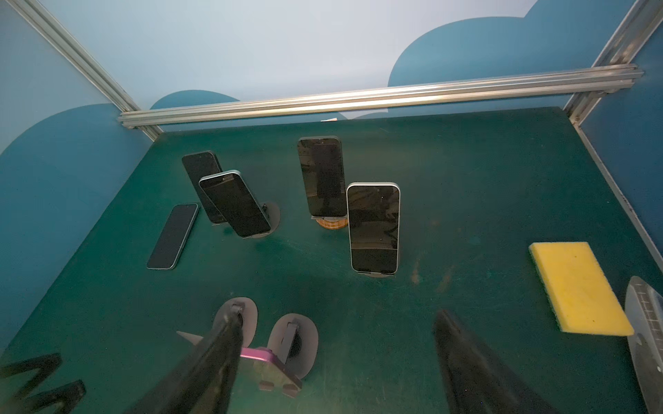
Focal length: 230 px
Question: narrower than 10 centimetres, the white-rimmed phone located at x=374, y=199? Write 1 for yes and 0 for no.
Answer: 1

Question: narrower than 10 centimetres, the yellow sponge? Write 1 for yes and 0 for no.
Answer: 1

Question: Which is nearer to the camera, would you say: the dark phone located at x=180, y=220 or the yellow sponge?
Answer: The yellow sponge

